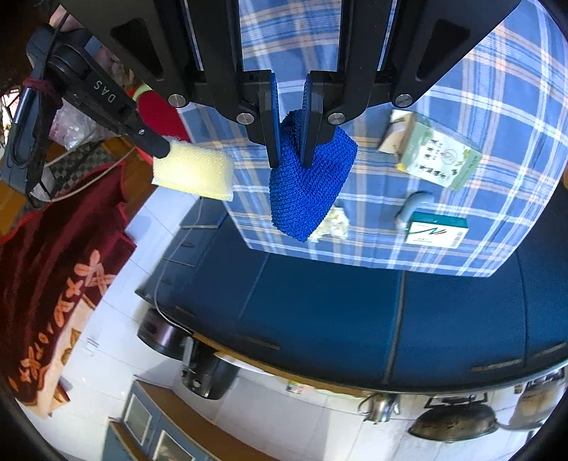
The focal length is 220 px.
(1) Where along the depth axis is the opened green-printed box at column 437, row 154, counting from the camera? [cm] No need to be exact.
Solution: 17
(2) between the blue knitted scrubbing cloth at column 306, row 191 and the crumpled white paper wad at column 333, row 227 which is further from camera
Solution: crumpled white paper wad
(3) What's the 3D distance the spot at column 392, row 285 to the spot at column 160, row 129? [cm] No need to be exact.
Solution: 73
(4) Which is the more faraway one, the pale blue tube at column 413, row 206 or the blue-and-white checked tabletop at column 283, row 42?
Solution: pale blue tube
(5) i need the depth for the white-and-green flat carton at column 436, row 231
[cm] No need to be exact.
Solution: 25
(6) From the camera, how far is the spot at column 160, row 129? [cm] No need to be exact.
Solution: 46
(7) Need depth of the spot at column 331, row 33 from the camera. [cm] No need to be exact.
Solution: 14
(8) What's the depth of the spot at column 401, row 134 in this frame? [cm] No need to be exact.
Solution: 18
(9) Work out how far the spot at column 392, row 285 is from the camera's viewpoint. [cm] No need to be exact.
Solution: 52
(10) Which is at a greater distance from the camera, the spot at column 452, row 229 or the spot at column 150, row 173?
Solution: spot at column 150, row 173
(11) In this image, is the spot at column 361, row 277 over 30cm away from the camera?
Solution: Yes
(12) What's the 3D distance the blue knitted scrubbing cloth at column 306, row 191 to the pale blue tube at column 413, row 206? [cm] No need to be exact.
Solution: 19
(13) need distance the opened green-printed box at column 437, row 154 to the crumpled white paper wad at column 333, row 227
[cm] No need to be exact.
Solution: 17
